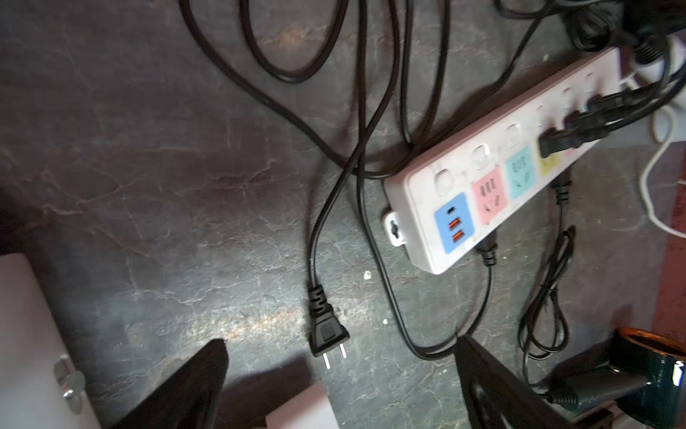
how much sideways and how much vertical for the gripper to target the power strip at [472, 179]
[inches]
right: 4.0 inches, up: 1.0 inches

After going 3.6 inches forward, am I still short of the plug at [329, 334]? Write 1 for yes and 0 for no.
0

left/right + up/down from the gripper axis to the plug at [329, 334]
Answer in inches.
left: 0.3 inches, down: 2.2 inches

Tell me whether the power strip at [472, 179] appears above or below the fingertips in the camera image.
above

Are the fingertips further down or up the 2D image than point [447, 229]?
down

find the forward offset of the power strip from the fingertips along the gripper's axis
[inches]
about 4.4 inches

